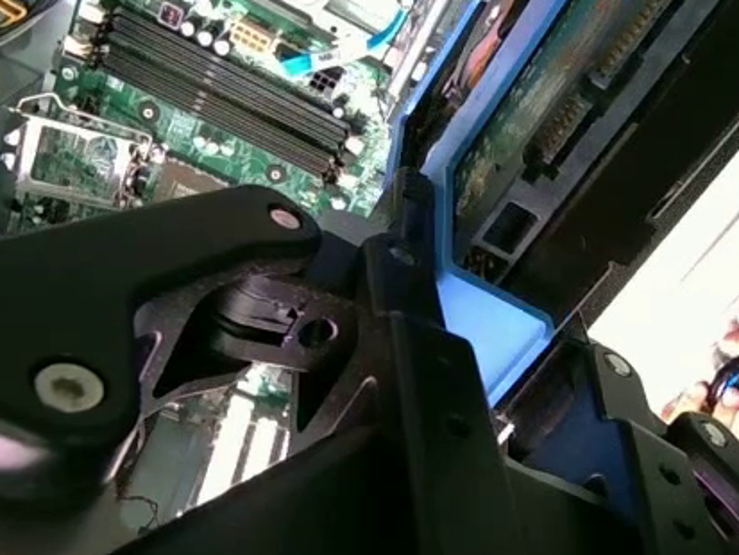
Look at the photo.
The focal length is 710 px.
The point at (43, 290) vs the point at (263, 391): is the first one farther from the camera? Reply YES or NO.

NO

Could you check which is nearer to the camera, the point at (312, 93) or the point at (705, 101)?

point at (705, 101)

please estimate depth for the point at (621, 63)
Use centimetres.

11.5

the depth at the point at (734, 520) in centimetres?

10.3

